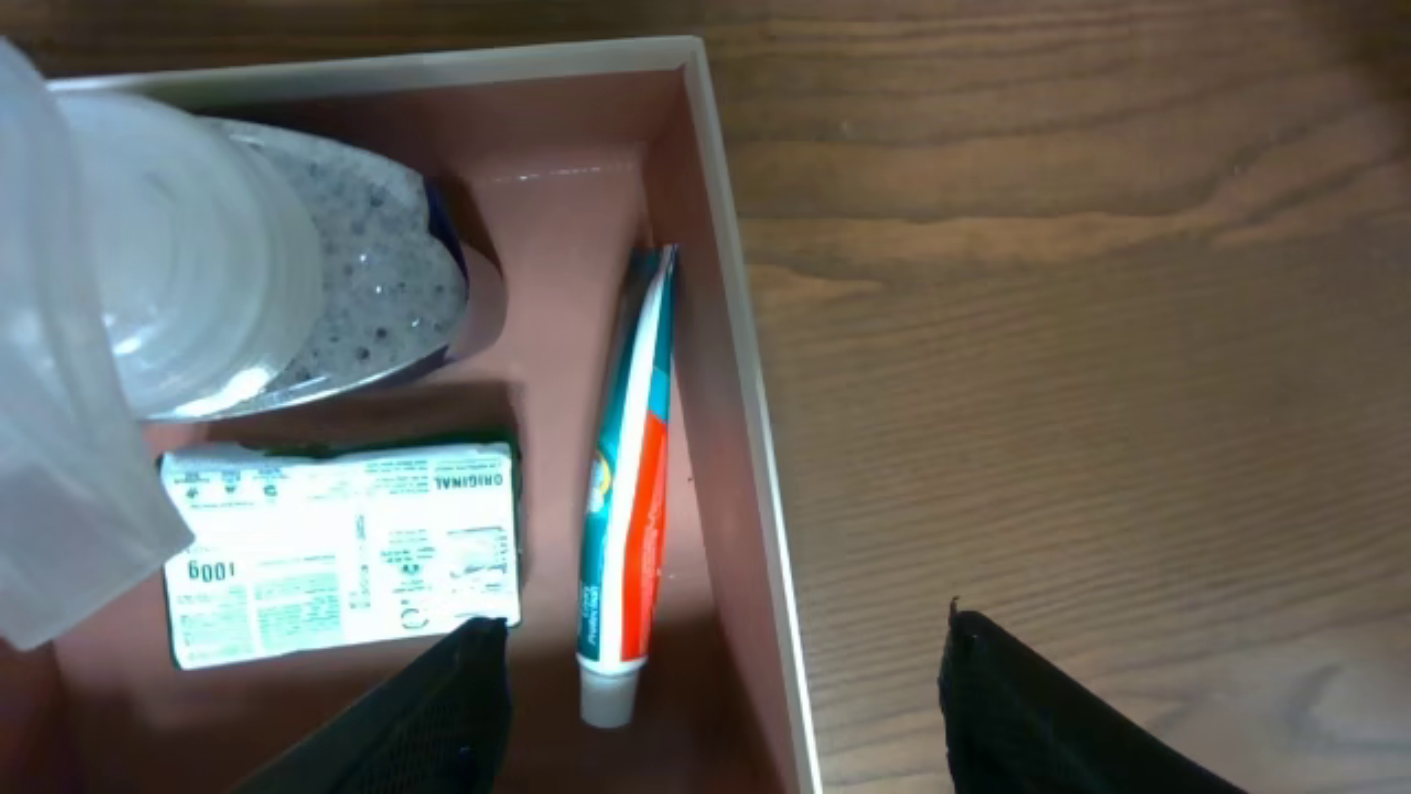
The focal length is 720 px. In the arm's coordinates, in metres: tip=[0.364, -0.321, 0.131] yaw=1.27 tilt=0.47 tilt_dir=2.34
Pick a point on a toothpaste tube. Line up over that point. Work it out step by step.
Toothpaste tube: pixel (620, 570)
Where the gripper would land: (612, 500)
Error right in the picture ≈ 0.002 m
Error up in the picture ≈ -0.021 m
Picture right, in the arm's axes = (cos(yaw), sin(yaw)) = (cos(1.27), sin(1.27)) = (0.296, 0.955)
Picture up, in the arm's axes = (-sin(yaw), cos(yaw)) = (-0.955, 0.296)
Move = error right × picture right + error up × picture up = 0.002 × (0.296, 0.955) + (-0.021) × (-0.955, 0.296) = (0.021, -0.004) m
New position = tip + move = (0.364, -0.321) + (0.021, -0.004) = (0.385, -0.325) m
Distance to move = √(0.021² + (-0.004)²) = 0.021 m
Lined up before moving (within 0.02 m)? 0.021 ≥ 0.02, so no
